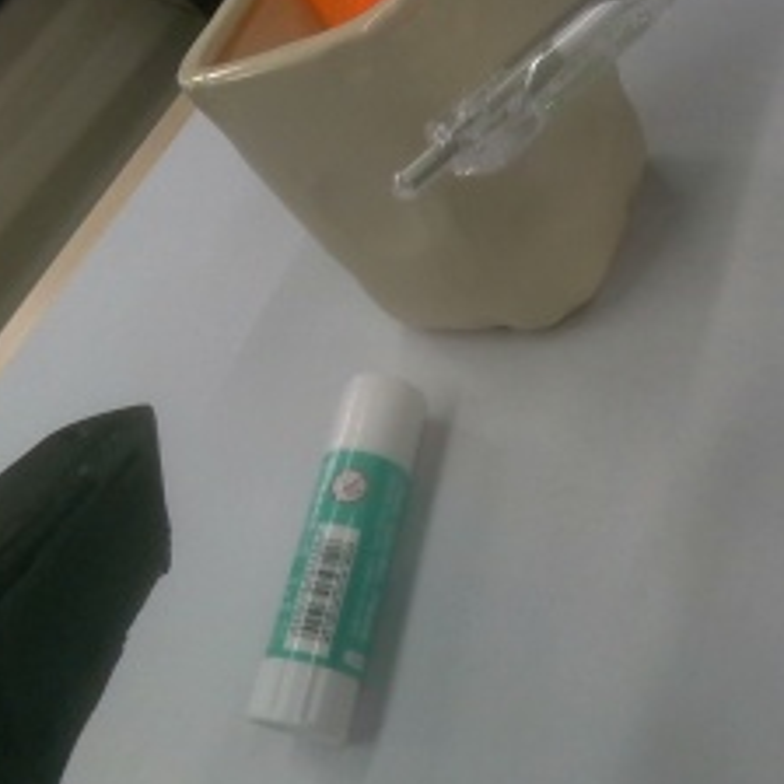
Question: What's the minimum gripper opening that fits around the glue stick seen at <309, 680>? (in inches) Reply in plain English.
Answer: Something like 0.9 in.

Question: The glue stick seen at <309, 680>, length end to end? (in inches) Reply in plain English.
Answer: I'd say 3.7 in.

Question: Where along the depth axis is the glue stick seen at <309, 680>, counting from the camera? (in inches) Reply in plain English.
Answer: 6.9 in, roughly.

